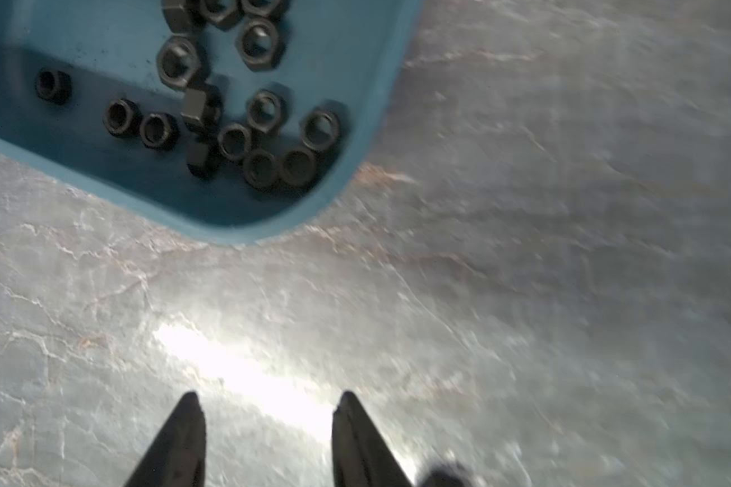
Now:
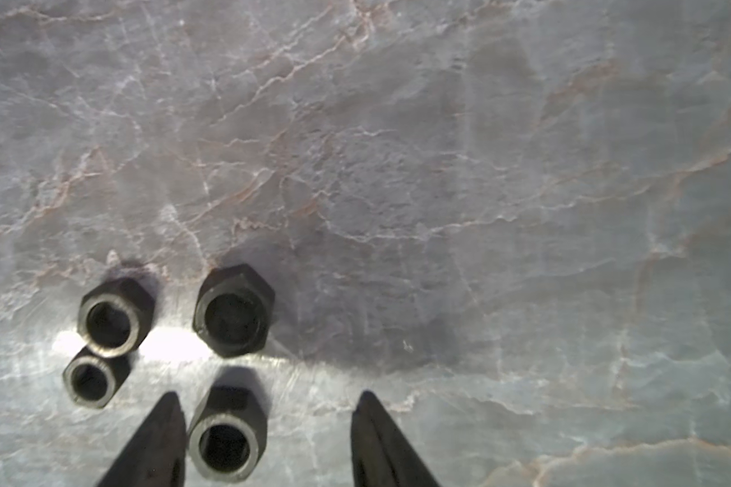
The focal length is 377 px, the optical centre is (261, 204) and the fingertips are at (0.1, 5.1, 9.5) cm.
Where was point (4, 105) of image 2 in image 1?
[410, 311]
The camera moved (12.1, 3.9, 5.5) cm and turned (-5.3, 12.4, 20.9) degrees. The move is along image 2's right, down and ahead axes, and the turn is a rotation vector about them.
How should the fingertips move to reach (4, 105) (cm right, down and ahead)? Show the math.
Match in image 1: (410, 311)
Lens distortion: small
Corrected for the turn = (410, 311) rotated by (5.3, -12.4, -20.9) degrees = (341, 228)
Shift in x = 341 − 4 = 337 px
Pixels from centre = 341 − 261 = 80 px
Depth = (focal length × move right − pixels from centre × move ahead) ÷ shift = (377 × 12.1 − 80 × 5.5) ÷ 337 = (4561.7 − 440) ÷ 337 = 4121.7 ÷ 337 = 12.2 cm
Right of the camera ≈ -8.3 cm
Down from the camera ≈ -3.0 cm
Offset = (right, down, depth) − fingertips = (-8.3, -3.0, 12.2) − (0.1, 5.1, 9.5) = (-8.4, -8.1, 2.7) cm
Would the fingertips close on that exact spot? no
